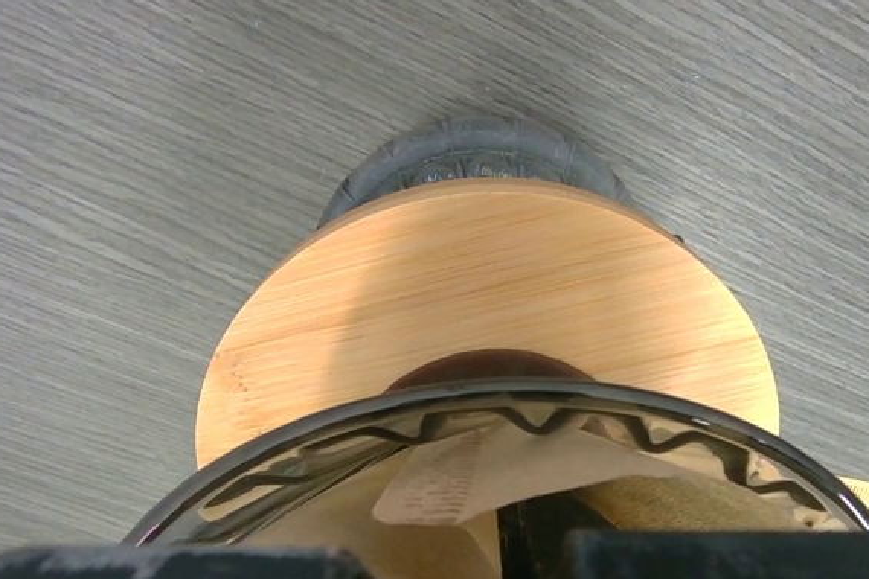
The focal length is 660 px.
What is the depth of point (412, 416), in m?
0.103
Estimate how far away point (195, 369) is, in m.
0.239
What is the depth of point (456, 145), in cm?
19.2
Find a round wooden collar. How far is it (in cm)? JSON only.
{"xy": [473, 264], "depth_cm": 11.5}
